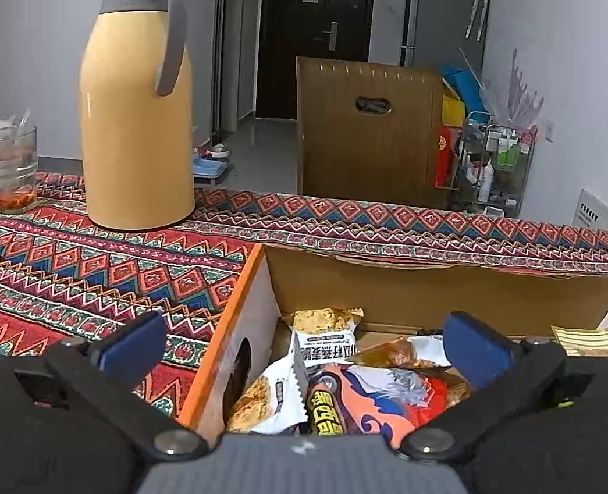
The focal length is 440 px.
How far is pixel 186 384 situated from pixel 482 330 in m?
0.225

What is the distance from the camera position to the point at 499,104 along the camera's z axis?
2281 millimetres

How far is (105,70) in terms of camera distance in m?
0.401

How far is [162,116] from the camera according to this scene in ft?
1.445

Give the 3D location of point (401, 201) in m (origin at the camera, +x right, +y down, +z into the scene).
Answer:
(0.262, -0.121, 1.151)

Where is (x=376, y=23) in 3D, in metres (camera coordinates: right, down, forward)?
(0.779, -2.361, 4.148)

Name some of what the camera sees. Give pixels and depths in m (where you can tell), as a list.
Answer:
- red patterned cloth (51, 274): 0.381 m
- orange-red packet (359, 408): 0.202 m
- glass (10, 169)
- white-and-orange cracker packet (275, 393): 0.199 m
- cardboard box (447, 285): 0.329 m

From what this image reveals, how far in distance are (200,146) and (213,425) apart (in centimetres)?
310.3

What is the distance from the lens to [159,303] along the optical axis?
1.187 ft

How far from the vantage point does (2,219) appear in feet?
1.549

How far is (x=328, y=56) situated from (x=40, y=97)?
3.016 meters

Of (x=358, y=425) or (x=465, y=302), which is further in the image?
(x=465, y=302)

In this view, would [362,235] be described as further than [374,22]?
No

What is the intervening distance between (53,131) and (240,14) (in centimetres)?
202.9

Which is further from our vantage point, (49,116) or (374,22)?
(374,22)

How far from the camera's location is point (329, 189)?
110.9 centimetres

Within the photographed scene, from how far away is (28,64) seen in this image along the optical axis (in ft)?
8.097

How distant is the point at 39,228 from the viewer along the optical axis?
18.27 inches
